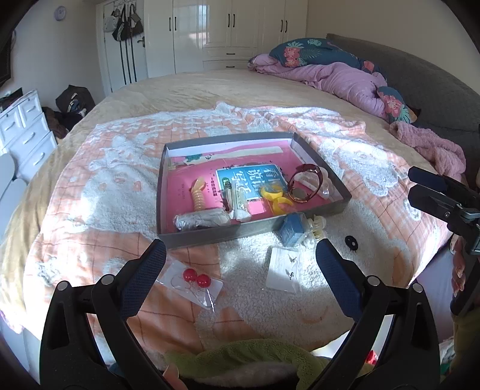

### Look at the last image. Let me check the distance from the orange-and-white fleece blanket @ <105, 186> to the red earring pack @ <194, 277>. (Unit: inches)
10.9

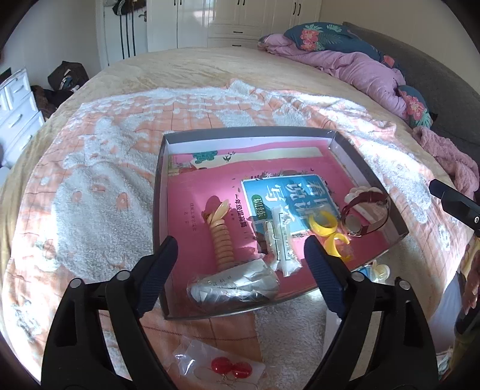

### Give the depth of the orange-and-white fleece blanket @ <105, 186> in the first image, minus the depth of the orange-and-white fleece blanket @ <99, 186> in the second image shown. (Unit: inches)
3.9

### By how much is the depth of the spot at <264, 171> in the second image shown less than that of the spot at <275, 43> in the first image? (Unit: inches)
71.0

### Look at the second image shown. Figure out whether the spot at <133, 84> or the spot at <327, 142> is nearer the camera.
spot at <327, 142>

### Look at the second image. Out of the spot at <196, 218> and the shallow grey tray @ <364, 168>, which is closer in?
spot at <196, 218>

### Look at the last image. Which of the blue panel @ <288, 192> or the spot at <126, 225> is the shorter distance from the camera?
spot at <126, 225>

